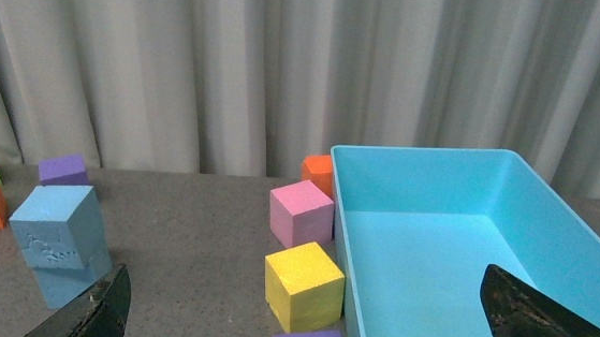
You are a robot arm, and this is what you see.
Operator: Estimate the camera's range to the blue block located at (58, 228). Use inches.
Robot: Its depth is about 15.4 inches.
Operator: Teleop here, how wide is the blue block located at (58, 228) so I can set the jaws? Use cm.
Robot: Roughly 8.9 centimetres.
